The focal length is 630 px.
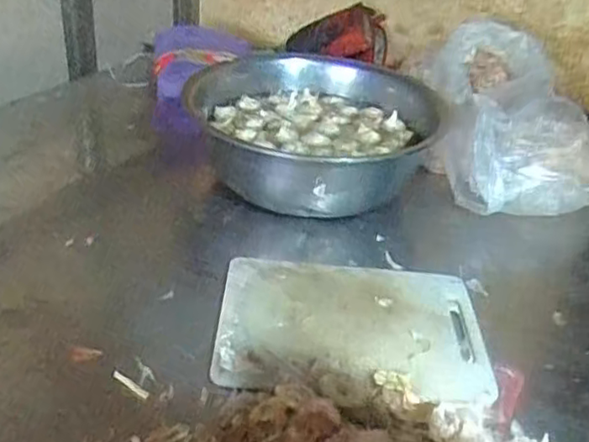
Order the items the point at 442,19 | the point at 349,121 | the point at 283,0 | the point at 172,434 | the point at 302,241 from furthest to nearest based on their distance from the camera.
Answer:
the point at 442,19 > the point at 283,0 > the point at 349,121 > the point at 302,241 > the point at 172,434

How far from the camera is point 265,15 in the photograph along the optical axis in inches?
64.26

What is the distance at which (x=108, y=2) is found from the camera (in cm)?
145.9

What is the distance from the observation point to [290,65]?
1.207 m

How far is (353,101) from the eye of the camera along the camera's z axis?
4.132 ft

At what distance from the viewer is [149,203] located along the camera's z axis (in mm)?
1056

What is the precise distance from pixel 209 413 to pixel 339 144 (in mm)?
524

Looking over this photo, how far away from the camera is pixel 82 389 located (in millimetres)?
712

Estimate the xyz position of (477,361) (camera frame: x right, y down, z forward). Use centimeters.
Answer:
(23.2, 17.8, 79.5)

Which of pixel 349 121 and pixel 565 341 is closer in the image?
pixel 565 341

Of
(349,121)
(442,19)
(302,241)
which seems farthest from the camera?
(442,19)

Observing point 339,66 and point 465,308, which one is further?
point 339,66

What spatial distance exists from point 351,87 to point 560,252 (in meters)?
0.496

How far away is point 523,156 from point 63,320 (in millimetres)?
783

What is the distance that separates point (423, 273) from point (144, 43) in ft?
3.110

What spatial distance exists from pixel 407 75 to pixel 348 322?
0.598 meters

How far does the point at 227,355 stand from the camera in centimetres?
74.9

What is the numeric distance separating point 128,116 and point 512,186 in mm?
759

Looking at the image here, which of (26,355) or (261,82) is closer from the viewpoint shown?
(26,355)

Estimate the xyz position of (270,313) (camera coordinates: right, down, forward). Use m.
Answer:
(-0.030, 0.119, 0.812)

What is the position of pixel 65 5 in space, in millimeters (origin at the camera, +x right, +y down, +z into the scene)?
(-514, -485, 1421)

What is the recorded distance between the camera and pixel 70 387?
71.4cm

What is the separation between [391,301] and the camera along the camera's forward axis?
862mm
